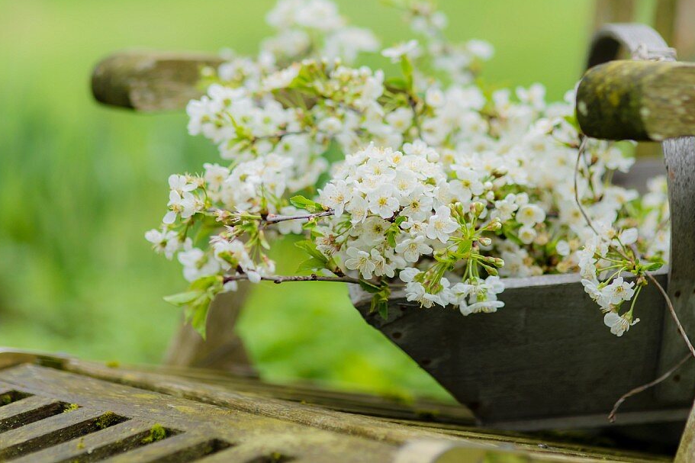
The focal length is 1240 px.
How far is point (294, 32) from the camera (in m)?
1.249
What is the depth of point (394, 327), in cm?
91.0
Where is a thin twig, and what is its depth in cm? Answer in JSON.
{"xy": [293, 278], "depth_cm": 88.4}
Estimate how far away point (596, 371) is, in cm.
97.7
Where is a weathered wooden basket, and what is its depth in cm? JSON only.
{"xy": [583, 352], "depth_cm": 96.5}
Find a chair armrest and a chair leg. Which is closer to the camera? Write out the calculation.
Chair armrest: pixel (150, 79), depth ≈ 120.1 cm
Chair leg: pixel (216, 339), depth ≈ 132.4 cm
Depths: 120.1 < 132.4
Answer: chair armrest
